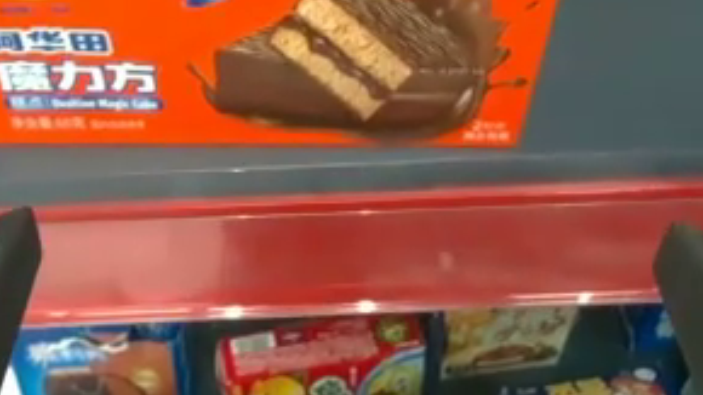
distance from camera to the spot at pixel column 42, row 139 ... 23 cm
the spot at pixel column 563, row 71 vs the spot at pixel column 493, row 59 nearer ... the spot at pixel column 493, row 59
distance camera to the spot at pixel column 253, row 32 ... 20 cm
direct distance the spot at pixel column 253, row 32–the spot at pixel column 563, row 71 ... 11 cm
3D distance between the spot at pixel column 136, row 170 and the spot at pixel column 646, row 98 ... 15 cm
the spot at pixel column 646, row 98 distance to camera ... 25 cm
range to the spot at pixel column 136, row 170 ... 22 cm
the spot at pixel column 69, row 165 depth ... 22 cm
